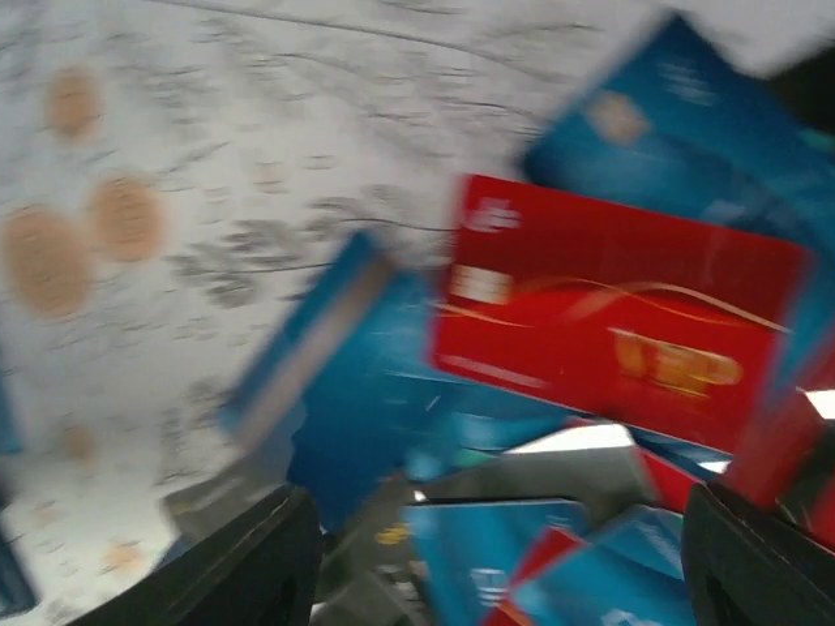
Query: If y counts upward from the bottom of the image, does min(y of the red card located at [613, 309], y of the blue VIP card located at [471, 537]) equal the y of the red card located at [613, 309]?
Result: No
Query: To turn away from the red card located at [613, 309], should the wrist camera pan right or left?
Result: Left
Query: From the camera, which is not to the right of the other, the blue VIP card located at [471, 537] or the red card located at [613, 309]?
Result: The blue VIP card
